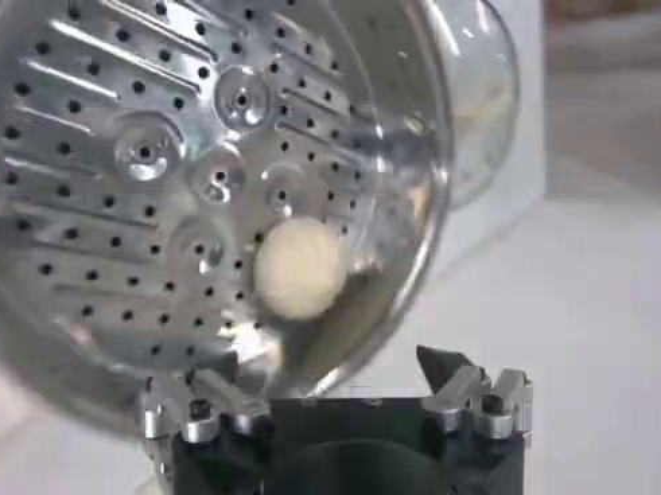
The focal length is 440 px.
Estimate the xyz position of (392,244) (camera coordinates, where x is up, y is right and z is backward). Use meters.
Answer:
(0.002, 0.047, -0.342)

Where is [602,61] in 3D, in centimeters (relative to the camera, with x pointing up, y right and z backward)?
(50.2, 73.3, -121.5)

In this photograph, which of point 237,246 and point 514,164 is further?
point 514,164

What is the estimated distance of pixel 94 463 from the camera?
1.408 ft

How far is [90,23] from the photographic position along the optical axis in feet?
0.74

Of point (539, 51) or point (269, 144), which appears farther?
point (539, 51)

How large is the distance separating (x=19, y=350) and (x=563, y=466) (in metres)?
0.43

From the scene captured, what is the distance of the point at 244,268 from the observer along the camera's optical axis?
1.037 ft

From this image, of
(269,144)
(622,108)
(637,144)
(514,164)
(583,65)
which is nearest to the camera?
(269,144)

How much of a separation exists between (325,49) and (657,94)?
1.07m

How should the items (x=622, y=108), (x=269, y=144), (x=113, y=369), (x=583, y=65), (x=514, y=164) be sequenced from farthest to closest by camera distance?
1. (x=583, y=65)
2. (x=622, y=108)
3. (x=514, y=164)
4. (x=269, y=144)
5. (x=113, y=369)

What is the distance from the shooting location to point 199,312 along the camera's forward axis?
305 mm

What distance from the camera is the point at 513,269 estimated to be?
66.3 centimetres

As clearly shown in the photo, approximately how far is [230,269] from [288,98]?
0.13 m

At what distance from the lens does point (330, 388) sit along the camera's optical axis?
0.29 metres

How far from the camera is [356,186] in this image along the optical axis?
357 mm

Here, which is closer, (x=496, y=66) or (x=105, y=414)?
(x=105, y=414)

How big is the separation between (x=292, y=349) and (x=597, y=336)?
38.8 centimetres

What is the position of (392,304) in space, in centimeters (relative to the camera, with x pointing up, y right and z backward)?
(-4.1, 4.4, -31.5)

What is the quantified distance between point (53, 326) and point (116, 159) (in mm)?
105

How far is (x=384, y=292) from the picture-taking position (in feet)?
1.06

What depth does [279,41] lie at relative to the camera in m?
0.29

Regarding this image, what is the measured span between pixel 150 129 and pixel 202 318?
13.1 cm
